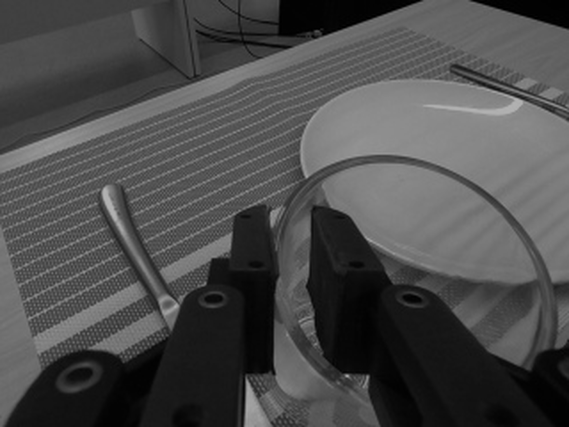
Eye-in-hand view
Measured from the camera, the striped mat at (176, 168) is 280 mm away.
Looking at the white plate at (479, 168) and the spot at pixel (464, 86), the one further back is the spot at pixel (464, 86).
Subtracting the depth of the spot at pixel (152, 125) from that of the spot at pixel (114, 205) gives -72 mm.
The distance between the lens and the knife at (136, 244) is 224 mm.
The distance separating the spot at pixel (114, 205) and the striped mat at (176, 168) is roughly 55 mm.
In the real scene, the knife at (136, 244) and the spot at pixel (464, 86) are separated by 286 mm, point to point.
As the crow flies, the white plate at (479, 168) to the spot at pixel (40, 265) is 293 mm.
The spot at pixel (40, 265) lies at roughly 218 mm from the camera.
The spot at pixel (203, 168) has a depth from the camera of 280 mm.
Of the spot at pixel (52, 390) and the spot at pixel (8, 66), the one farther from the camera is the spot at pixel (8, 66).
